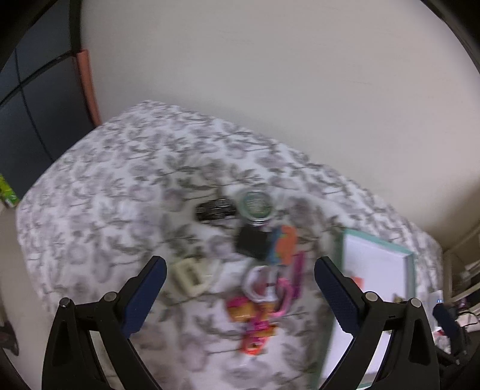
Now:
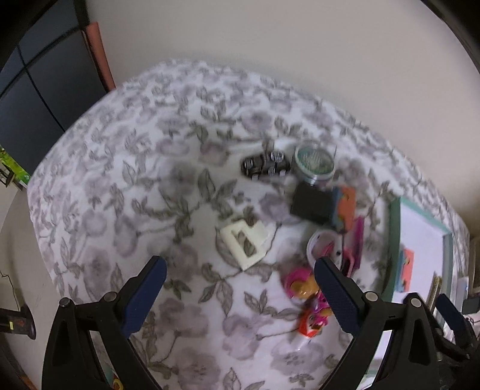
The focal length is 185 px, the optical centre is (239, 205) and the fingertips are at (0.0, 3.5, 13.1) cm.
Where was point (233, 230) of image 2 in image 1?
[185, 265]
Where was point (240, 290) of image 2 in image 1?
[190, 314]
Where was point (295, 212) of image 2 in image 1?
[238, 250]
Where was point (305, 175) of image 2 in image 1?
[248, 219]
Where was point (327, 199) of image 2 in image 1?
[267, 239]
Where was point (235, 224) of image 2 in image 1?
[187, 260]
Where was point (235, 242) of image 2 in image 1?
[185, 275]
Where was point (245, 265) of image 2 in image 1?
[194, 293]
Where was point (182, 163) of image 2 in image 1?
[148, 208]
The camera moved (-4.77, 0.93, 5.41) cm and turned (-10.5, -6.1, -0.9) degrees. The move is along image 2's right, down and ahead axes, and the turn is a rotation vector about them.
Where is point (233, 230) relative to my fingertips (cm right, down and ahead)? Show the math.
Match in image 1: (185, 265)
Lens distortion: too large to triangulate
Depth ≈ 21.1 cm
Right of the camera = (x − centre x) × depth / focal length = (233 − 239) × 21.1 / 185 = -0.7 cm
Down from the camera = (y − centre y) × depth / focal length = (230 − 205) × 21.1 / 185 = 2.9 cm
Offset = (right, down, depth) − fingertips = (-0.7, 2.9, 21.1) − (0.0, 3.5, 13.1) = (-0.7, -0.6, 8.0) cm
Between the fingers? no
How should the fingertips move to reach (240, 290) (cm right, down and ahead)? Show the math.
Match in image 1: (190, 314)
Lens distortion: too large to triangulate
Depth ≈ 20.6 cm
Right of the camera ≈ 0.1 cm
Down from the camera ≈ 10.2 cm
Offset = (right, down, depth) − fingertips = (0.1, 10.2, 20.6) − (0.0, 3.5, 13.1) = (0.1, 6.7, 7.5) cm
Between the fingers? no
